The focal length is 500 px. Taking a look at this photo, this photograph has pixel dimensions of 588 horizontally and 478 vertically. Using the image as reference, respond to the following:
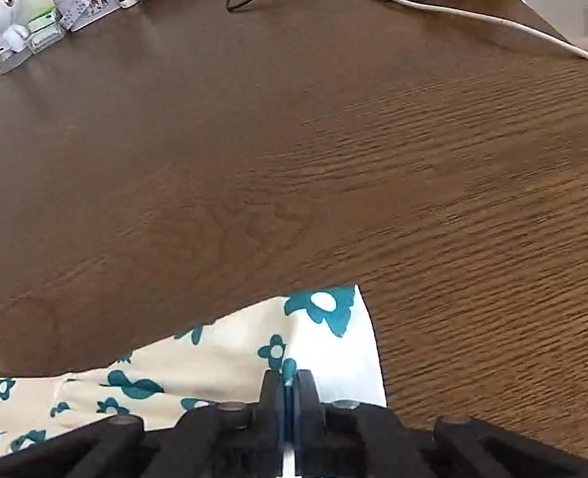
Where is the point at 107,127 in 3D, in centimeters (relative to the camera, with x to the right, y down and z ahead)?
(-14.0, -8.5, 35.7)

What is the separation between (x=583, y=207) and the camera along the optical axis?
179 mm

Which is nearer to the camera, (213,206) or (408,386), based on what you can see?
(408,386)

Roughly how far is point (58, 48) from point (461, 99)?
551 millimetres

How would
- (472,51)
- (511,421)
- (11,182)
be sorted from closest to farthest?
1. (511,421)
2. (472,51)
3. (11,182)

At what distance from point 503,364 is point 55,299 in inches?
8.72

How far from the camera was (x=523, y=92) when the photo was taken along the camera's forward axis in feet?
0.763

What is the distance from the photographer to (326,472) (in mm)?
92

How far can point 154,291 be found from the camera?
229 millimetres

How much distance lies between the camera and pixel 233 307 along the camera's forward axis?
0.206 m

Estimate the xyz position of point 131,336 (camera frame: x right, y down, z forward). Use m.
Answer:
(-0.073, 0.043, 0.216)

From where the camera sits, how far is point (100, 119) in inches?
14.64

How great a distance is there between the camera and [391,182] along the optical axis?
0.221 meters

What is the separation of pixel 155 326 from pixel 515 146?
0.180 m

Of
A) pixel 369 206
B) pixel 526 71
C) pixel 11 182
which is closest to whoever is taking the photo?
pixel 369 206

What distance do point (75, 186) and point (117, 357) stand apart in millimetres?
156

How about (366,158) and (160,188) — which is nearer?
(366,158)

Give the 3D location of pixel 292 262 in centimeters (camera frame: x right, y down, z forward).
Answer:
(-0.1, 1.0, 21.2)

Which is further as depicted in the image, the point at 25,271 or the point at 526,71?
the point at 25,271

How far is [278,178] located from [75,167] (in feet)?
0.568

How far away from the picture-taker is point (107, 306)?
233 millimetres

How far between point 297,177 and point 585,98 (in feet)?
0.501

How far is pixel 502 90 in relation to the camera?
0.238 meters
